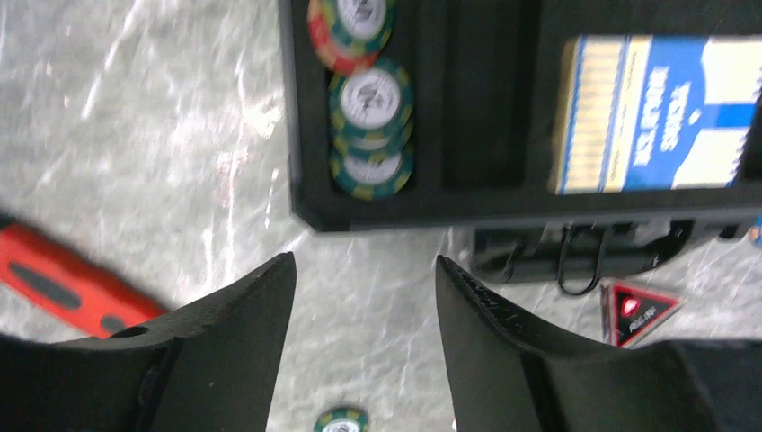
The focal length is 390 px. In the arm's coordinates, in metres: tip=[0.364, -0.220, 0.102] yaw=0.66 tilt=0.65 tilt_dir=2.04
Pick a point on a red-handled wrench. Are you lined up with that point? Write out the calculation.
Red-handled wrench: at (67, 285)
Where the gripper would land if it went straight down: (356, 236)
Gap right in the image: about -0.158 m
Gap up in the image: about -0.038 m
Image right, in the arm's axes = (cos(yaw), sin(yaw)) = (cos(0.66), sin(0.66)) = (0.790, 0.613)
Image up, in the arm's axes = (-sin(yaw), cos(yaw)) = (-0.613, 0.790)
Move = gap right * image right + gap up * image up = -0.158 * (0.790, 0.613) + (-0.038) * (-0.613, 0.790) = (-0.102, -0.127) m
Goal = tip + move = (0.364, -0.220) + (-0.102, -0.127) = (0.262, -0.347) m
Length of the move = sqrt((-0.102)^2 + (-0.127)^2) = 0.163 m
Lined up (within 0.02 m)? 0.163 >= 0.02, so no
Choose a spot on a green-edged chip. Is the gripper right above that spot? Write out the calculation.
Green-edged chip: at (368, 94)
Where the gripper would land if it went straight down: (356, 236)
Gap right in the image: about 0.006 m
Gap up in the image: about 0.065 m
Image right, in the arm's axes = (cos(yaw), sin(yaw)) = (cos(0.66), sin(0.66)) = (0.790, 0.613)
Image up, in the arm's axes = (-sin(yaw), cos(yaw)) = (-0.613, 0.790)
Move = gap right * image right + gap up * image up = 0.006 * (0.790, 0.613) + 0.065 * (-0.613, 0.790) = (-0.035, 0.055) m
Goal = tip + move = (0.364, -0.220) + (-0.035, 0.055) = (0.329, -0.165) m
Length of the move = sqrt((-0.035)^2 + 0.055^2) = 0.065 m
Lined up (within 0.02 m)? 0.065 >= 0.02, so no
